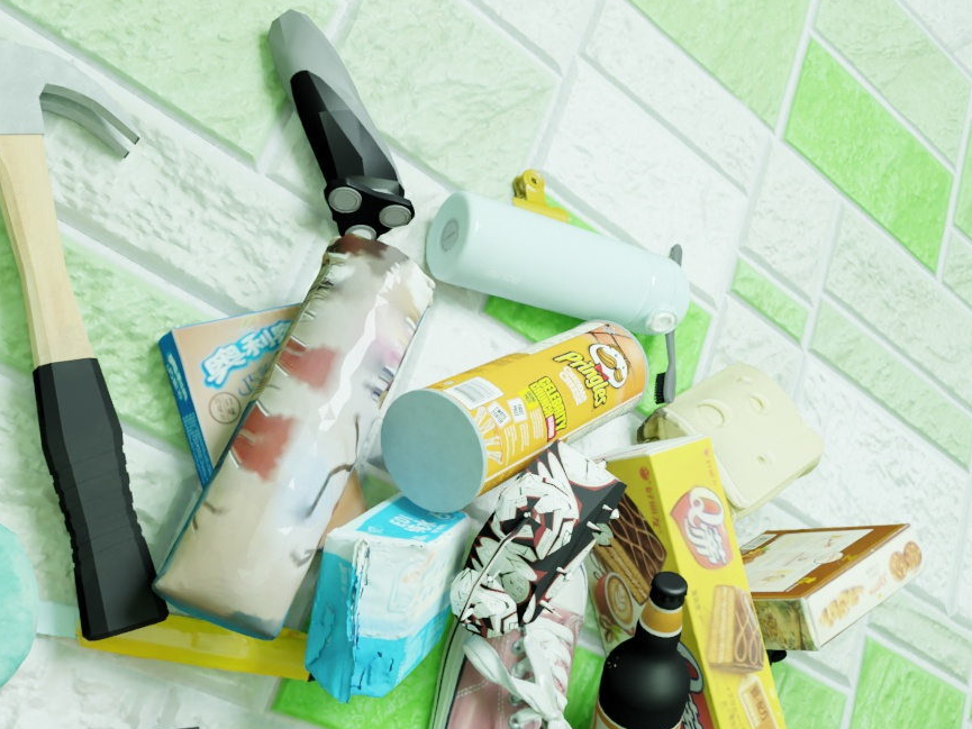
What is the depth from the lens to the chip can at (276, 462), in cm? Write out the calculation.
Edge pixels: (399, 250), (209, 621)
Physical size parallel to the image plane ≈ 23.6 cm
Size in the image = sqrt((399 - 209)^2 + (621 - 250)^2) = 417 px
Focal length ≈ 1030 px
Depth = focal length * physical size / size in the image = 1030 * 23.6 / 417 = 58.3 cm
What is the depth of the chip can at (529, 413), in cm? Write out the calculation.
Edge pixels: (391, 477), (634, 335)
Physical size parallel to the image plane ≈ 18.6 cm
Size in the image = sqrt((634 - 391)^2 + (477 - 335)^2) = 281 px
Depth = focal length * physical size / size in the image = 1030 * 18.6 / 281 = 68.2 cm
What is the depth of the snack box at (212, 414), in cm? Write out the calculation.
Edge pixels: (241, 315), (322, 543)
Physical size parallel to the image plane ≈ 14.8 cm
Size in the image = sqrt((322 - 241)^2 + (543 - 315)^2) = 242 px
Depth = focal length * physical size / size in the image = 1030 * 14.8 / 242 = 63.0 cm
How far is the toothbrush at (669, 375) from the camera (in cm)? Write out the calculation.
Edge pixels: (673, 245), (665, 404)
Physical size parallel to the image plane ≈ 12.9 cm
Size in the image = sqrt((673 - 665)^2 + (404 - 245)^2) = 159 px
Depth = focal length * physical size / size in the image = 1030 * 12.9 / 159 = 83.6 cm
